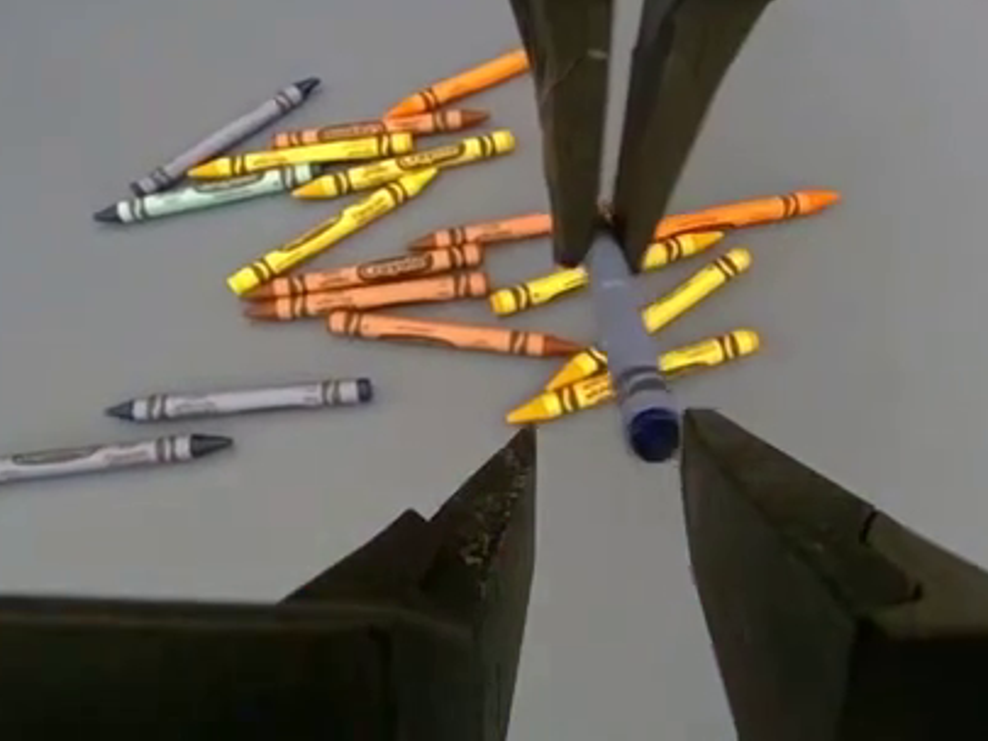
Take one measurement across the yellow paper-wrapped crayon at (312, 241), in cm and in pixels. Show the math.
Actual size ≈ 9.2 cm
Edges: (230, 289), (435, 171)
Size in pixels = √((435 - 230)² + (289 - 171)²) = 237 px
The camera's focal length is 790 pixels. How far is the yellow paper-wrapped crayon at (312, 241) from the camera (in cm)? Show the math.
Depth = focal length · actual size / size in pixels = 790 · 9.2 / 237 = 30.7 cm
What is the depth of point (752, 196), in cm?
31.6
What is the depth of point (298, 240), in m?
0.30
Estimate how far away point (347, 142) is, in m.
0.33
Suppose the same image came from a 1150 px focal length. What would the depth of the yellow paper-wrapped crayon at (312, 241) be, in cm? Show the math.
Depth = focal length · actual size / size in pixels = 1150 · 9.2 / 237 = 44.6 cm
